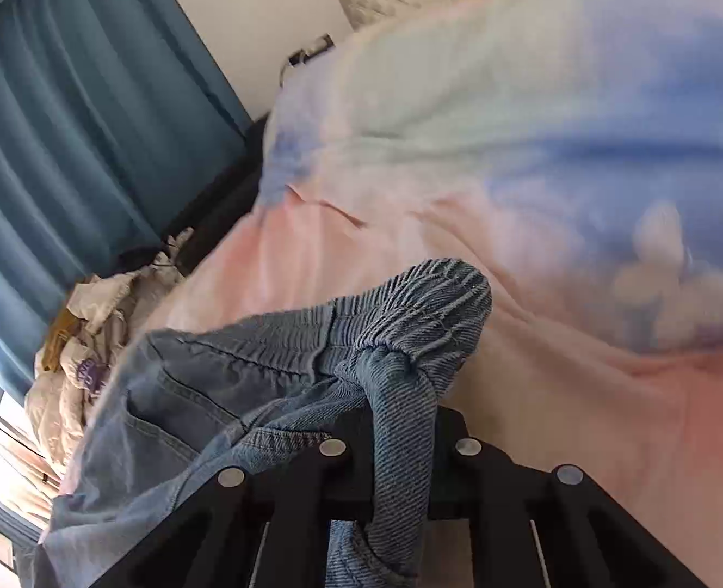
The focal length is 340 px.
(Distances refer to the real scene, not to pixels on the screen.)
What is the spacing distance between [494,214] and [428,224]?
56 millimetres

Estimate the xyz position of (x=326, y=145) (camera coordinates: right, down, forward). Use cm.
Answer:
(-5.1, -20.0, 42.0)

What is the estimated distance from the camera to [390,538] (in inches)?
2.65

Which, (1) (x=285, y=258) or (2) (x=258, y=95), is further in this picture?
(2) (x=258, y=95)

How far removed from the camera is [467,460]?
73 mm

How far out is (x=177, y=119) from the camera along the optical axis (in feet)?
3.931

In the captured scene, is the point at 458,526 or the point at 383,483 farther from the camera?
the point at 458,526

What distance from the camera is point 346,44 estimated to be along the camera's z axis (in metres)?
0.335

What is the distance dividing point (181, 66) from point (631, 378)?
176.5 cm

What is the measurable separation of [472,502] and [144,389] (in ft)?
0.828

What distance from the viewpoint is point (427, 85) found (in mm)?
238

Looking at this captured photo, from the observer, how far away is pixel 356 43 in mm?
313

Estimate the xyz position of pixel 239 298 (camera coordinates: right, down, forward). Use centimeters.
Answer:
(-14.8, 0.5, 38.5)

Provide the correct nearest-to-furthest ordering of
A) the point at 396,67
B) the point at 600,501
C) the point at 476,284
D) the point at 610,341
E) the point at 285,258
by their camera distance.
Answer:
the point at 600,501 < the point at 476,284 < the point at 610,341 < the point at 396,67 < the point at 285,258

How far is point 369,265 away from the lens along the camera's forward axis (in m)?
0.283

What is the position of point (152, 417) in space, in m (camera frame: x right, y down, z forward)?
(-0.163, 0.093, 0.208)

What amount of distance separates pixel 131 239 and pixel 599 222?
1553mm

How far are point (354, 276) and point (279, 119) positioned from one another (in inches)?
16.71

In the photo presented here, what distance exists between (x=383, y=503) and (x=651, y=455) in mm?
122

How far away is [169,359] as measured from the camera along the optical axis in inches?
8.94

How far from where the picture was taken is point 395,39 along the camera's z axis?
0.250m

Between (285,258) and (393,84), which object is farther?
(285,258)

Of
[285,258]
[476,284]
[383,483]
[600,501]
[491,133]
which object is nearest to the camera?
[600,501]
